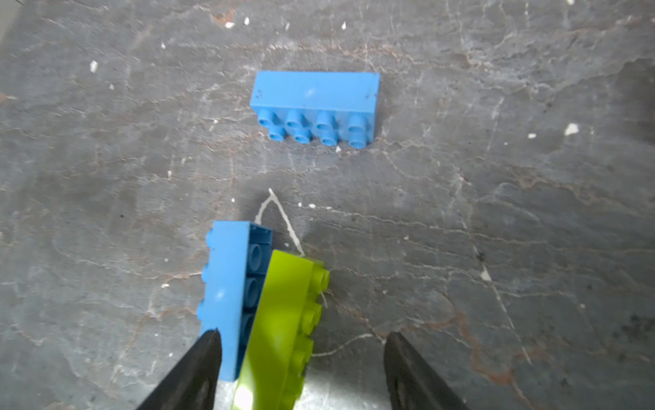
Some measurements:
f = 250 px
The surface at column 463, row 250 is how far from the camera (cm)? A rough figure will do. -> 13 centimetres from the camera.
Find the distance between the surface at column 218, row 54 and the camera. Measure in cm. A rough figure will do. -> I'd estimate 18 centimetres.
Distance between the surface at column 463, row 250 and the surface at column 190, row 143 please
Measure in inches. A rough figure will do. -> My estimate is 7 inches.
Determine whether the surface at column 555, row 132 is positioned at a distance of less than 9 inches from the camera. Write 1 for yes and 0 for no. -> 1
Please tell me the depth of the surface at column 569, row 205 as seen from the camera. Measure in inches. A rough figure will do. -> About 5 inches.
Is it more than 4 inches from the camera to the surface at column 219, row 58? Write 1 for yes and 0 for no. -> 1
